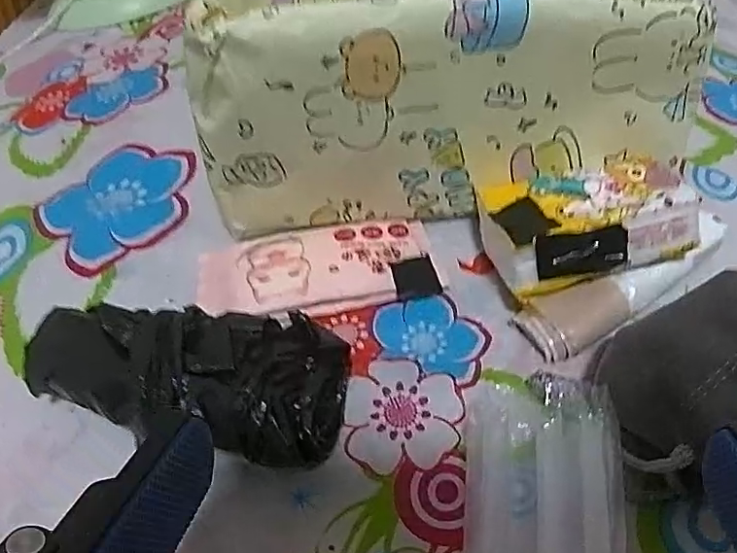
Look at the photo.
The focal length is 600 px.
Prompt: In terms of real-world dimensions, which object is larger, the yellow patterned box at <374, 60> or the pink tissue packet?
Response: The yellow patterned box.

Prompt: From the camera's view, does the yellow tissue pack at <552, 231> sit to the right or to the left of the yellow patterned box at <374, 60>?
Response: Right.

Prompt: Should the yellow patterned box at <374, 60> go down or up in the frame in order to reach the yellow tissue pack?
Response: Down.

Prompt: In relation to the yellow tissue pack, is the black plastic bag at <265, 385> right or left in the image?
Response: Left.

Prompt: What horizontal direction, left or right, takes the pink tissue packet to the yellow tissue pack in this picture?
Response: Right.

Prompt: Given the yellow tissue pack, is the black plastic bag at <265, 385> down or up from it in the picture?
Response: Down.

